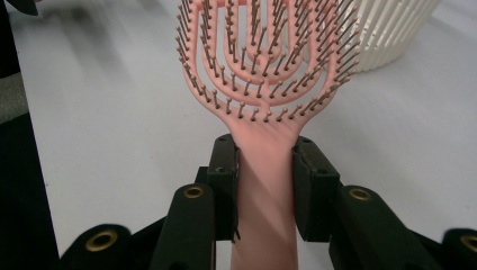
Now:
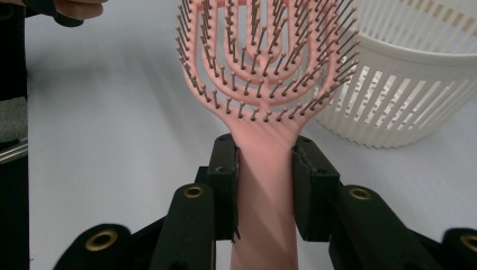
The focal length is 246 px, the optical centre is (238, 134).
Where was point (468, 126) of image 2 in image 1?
[434, 48]
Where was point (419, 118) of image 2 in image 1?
[384, 34]
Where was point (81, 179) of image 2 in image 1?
[81, 118]
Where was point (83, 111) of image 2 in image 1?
[76, 62]
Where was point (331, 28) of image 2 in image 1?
moved
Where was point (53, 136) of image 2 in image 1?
[49, 85]
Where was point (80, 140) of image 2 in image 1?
[76, 86]
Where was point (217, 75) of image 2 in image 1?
moved
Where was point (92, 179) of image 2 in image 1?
[92, 117]
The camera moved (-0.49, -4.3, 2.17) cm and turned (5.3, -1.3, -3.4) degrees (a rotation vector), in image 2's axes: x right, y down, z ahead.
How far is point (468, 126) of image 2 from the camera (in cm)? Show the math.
Same point in image 1: (434, 48)
Lens distortion: small
With the camera's turn undone = (434, 48) rotated by (-5.3, 1.3, 3.4) degrees = (442, 83)
Shift in y = 83 − 126 = -43 px
Pixels from centre = 83 − 134 = -51 px
Depth = (focal length × move down − pixels from centre × move ahead) ÷ shift = (246 × (-4.3) − (-51) × 2.17) ÷ (-43) = (-1057.8 − (-110.67)) ÷ (-43) = -947.13 ÷ (-43) = 22.0 cm
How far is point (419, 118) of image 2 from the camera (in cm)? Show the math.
Same point in image 1: (384, 34)
Lens distortion: small
With the camera's turn undone = (384, 34) rotated by (-5.3, 1.3, 3.4) degrees = (392, 67)
Shift in y = 67 − 118 = -51 px
Pixels from centre = 67 − 134 = -67 px
Depth = (focal length × move down − pixels from centre × move ahead) ÷ shift = (246 × (-4.3) − (-67) × 2.17) ÷ (-51) = (-1057.8 − (-145.39)) ÷ (-51) = -912.41 ÷ (-51) = 17.9 cm
